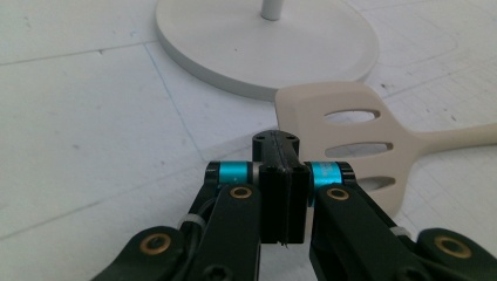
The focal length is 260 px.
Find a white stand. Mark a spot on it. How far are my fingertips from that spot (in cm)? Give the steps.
Where the fingertips would meet: pixel (270, 157), depth ≈ 11.4 cm
White stand: pixel (252, 55), depth ≈ 20.3 cm
Ahead = object depth − fingertip depth = 20.3 − 11.4 = 8.9 cm
Right of the fingertips ≈ -0.6 cm
Down from the fingertips ≈ -7.5 cm
Total distance = √(ahead² + right² + down²) = √(8.9² + (-0.6)² + (-7.5)²) = 11.7 cm
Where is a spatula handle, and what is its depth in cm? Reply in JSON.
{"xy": [442, 141], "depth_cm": 18.4}
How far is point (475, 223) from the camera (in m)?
0.148
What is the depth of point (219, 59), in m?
0.194
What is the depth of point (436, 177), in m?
0.166
